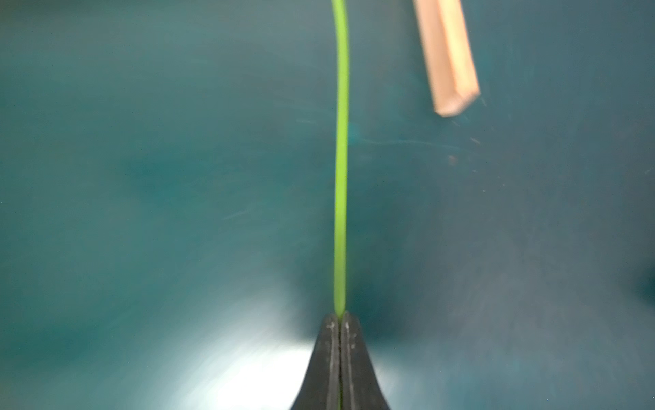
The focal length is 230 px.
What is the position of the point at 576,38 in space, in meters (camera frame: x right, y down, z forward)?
(0.164, -0.102, 0.155)

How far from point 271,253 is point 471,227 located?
12.2 centimetres

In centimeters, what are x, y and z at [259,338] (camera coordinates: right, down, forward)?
(-4.2, 7.4, 13.2)

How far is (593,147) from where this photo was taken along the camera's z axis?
0.144 meters

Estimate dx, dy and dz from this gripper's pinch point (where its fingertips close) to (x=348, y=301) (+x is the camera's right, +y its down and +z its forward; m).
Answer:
(0.004, 0.004, 0.040)

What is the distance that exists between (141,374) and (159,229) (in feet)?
0.249

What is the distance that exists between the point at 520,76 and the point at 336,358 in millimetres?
189

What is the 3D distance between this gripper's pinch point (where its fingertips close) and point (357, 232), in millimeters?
57

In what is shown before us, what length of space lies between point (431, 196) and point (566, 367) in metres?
0.113

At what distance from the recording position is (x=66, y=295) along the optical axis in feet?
0.444

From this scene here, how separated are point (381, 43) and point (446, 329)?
6.75 inches

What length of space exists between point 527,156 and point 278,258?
0.165 meters

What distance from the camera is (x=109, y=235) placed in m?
0.140

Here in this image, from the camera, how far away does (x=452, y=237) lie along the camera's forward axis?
0.138 meters

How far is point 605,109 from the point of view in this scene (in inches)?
5.82

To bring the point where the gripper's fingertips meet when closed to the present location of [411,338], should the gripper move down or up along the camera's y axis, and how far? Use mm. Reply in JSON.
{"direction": "down", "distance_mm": 22}

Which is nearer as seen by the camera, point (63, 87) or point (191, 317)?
point (191, 317)

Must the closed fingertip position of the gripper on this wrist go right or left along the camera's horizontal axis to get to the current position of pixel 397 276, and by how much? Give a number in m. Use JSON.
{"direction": "right", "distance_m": 0.033}

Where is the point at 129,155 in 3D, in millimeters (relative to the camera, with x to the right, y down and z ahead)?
(-131, -27, 147)

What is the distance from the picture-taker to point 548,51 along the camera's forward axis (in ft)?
0.504

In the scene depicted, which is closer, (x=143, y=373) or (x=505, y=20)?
(x=143, y=373)

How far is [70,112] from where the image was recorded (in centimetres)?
15.1

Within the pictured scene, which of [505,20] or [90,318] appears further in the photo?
[505,20]

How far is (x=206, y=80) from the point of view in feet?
0.504

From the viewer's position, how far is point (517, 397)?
12.6cm
